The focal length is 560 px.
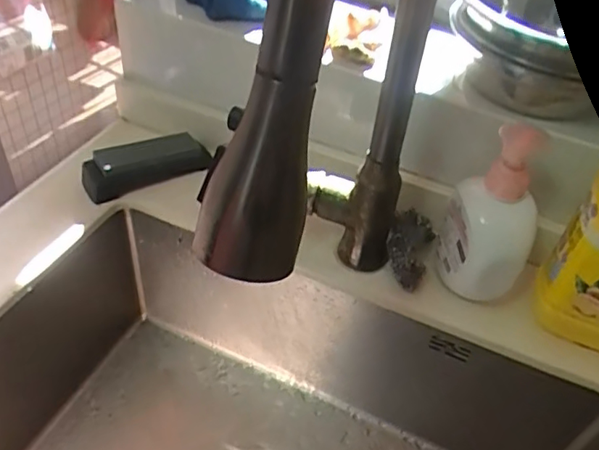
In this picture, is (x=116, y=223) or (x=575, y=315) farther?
(x=116, y=223)

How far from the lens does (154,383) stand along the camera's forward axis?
687 mm

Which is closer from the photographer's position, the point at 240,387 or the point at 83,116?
the point at 240,387

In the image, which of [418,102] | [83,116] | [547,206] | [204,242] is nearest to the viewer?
[204,242]

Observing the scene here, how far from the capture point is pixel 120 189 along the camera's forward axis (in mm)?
608

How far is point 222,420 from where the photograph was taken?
25.99 inches

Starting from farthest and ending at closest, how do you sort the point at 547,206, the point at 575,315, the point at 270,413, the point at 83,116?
the point at 83,116 > the point at 270,413 > the point at 547,206 > the point at 575,315

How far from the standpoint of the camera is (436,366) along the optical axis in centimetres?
65.7

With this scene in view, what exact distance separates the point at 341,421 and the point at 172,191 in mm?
335

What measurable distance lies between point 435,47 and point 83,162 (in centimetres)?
44.2

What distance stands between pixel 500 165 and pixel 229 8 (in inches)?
13.30

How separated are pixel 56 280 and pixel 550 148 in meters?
0.506

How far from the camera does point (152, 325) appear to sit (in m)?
0.740

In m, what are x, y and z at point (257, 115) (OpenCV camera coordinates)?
(-0.019, -0.049, 0.249)

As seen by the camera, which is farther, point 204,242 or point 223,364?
point 223,364

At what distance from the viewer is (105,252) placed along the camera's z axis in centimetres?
64.0

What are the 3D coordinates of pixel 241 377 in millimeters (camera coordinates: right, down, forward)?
(-72, 189, 696)

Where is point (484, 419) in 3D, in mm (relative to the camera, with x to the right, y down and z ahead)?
(224, 236, 681)

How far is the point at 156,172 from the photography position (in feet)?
2.059

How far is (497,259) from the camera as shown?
48.7 centimetres

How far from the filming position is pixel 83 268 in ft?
2.048

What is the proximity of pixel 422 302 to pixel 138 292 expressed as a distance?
1.271ft

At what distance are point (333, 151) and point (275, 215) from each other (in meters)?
0.383
